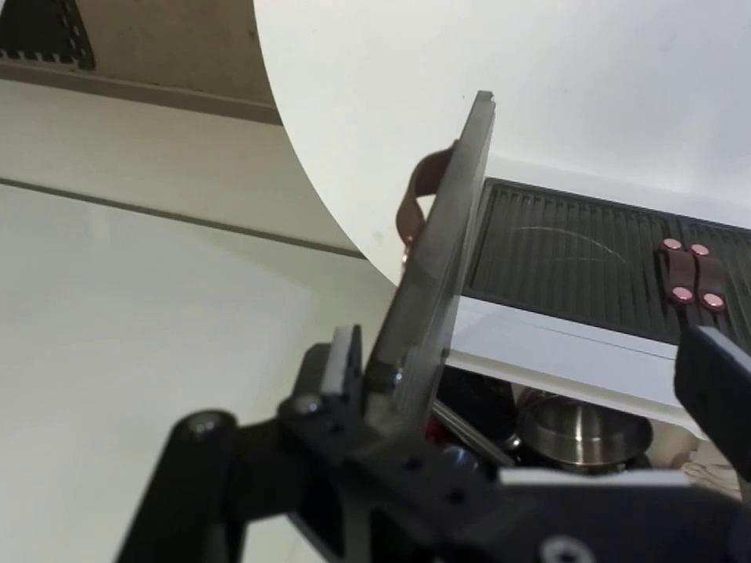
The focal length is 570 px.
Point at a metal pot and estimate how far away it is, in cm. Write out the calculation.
Position in the image: (584, 431)
Edges: (516, 421), (644, 454)
Size in pixels = sqrt((644 - 516)**2 + (454 - 421)**2) = 132 px
Physical size ~ 10.3 cm
Depth = focal length * physical size / size in pixels = 570 * 10.3 / 132 = 44.5 cm
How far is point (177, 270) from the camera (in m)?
1.03
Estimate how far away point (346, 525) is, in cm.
10.0
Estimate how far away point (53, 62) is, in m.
1.70
